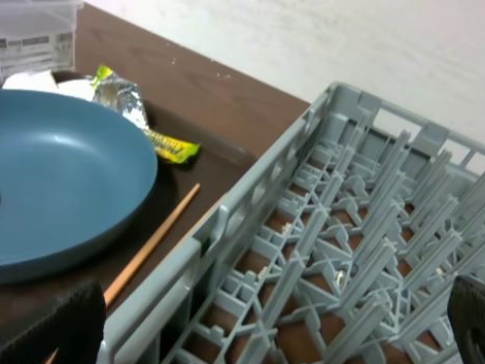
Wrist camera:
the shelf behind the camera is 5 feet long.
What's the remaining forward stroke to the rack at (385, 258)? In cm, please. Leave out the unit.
12
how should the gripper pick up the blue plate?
grip it gently by the rim and keep it steady as you lift.
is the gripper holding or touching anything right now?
it doesn't seem to be holding anything, as nothing can be seen between its dark fingers.
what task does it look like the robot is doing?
probably loading a dish rack
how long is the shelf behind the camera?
5 feet
